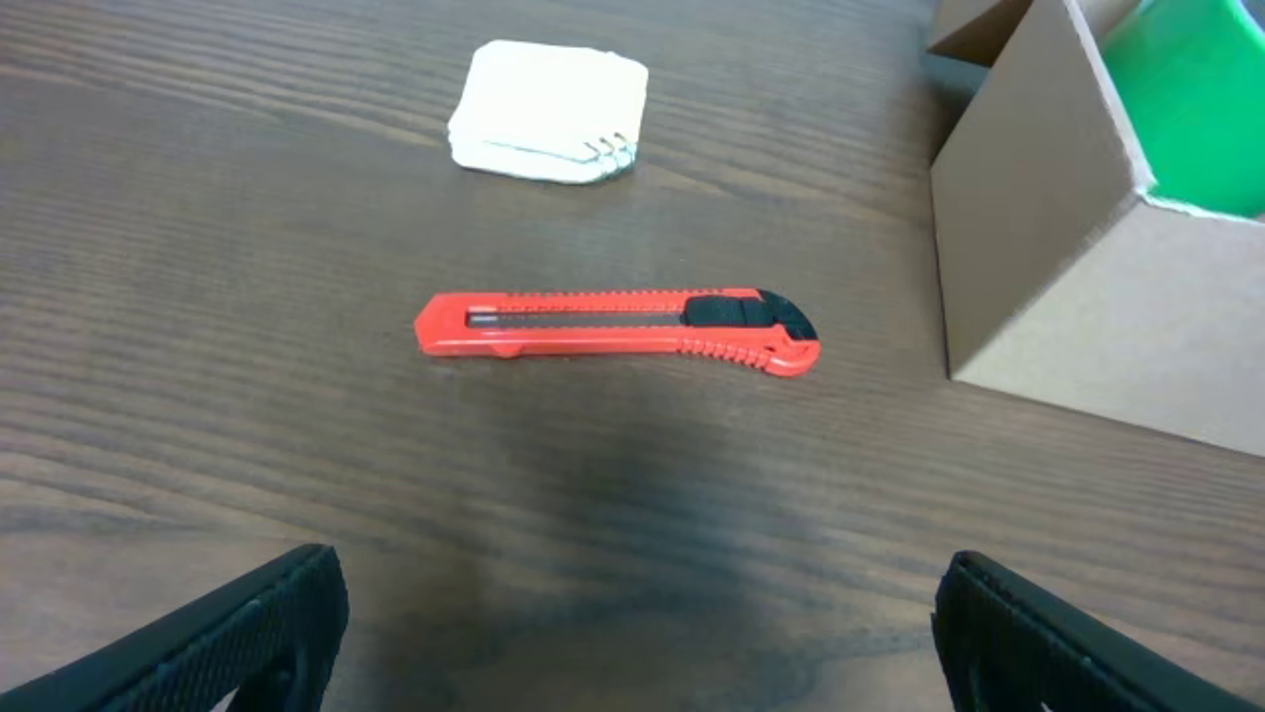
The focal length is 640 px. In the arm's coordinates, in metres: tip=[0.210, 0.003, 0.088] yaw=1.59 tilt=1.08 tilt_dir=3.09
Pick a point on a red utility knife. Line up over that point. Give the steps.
Red utility knife: pixel (736, 325)
Going straight down, the gripper lands at: (585, 687)
Error right in the image ≈ 0.048 m
Error up in the image ≈ 0.122 m
Image right, in the arm's axes = (cos(yaw), sin(yaw)) = (cos(1.59), sin(1.59)) = (-0.019, 1.000)
Image up, in the arm's axes = (-sin(yaw), cos(yaw)) = (-1.000, -0.019)
Move = error right · image right + error up · image up = 0.048 · (-0.019, 1.000) + 0.122 · (-1.000, -0.019) = (-0.123, 0.046) m
New position = tip + move = (0.210, 0.003) + (-0.123, 0.046) = (0.087, 0.049) m
Distance to move = √((-0.123)² + 0.046²) = 0.131 m
Lined up before moving (within 0.02 m)? 0.131 ≥ 0.02, so no
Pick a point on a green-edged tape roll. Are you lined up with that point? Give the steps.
Green-edged tape roll: pixel (1210, 82)
Going straight down, the gripper lands at: (585, 687)
Error right in the image ≈ 0.184 m
Error up in the image ≈ 0.166 m
Image right, in the arm's axes = (cos(yaw), sin(yaw)) = (cos(1.59), sin(1.59)) = (-0.019, 1.000)
Image up, in the arm's axes = (-sin(yaw), cos(yaw)) = (-1.000, -0.019)
Move = error right · image right + error up · image up = 0.184 · (-0.019, 1.000) + 0.166 · (-1.000, -0.019) = (-0.169, 0.181) m
New position = tip + move = (0.210, 0.003) + (-0.169, 0.181) = (0.041, 0.184) m
Distance to move = √((-0.169)² + 0.181²) = 0.248 m
Lined up (within 0.02 m)? 0.248 ≥ 0.02, so no
